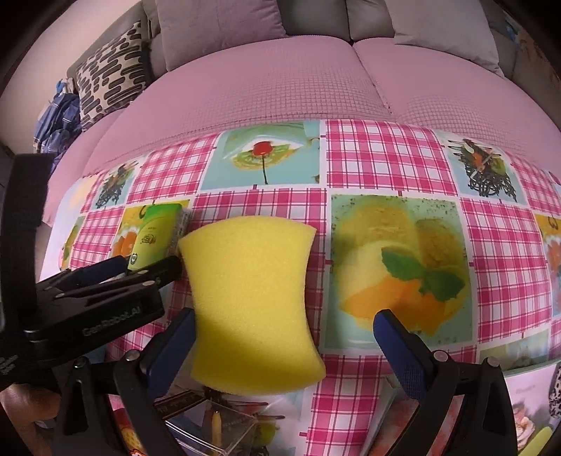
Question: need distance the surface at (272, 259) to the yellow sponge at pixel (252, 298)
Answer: 0.022 m or so.

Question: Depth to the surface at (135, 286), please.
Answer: 0.097 m.

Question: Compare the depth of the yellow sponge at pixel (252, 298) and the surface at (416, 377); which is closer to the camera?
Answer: The surface at (416, 377).

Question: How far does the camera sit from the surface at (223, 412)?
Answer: Roughly 0.120 m from the viewpoint.

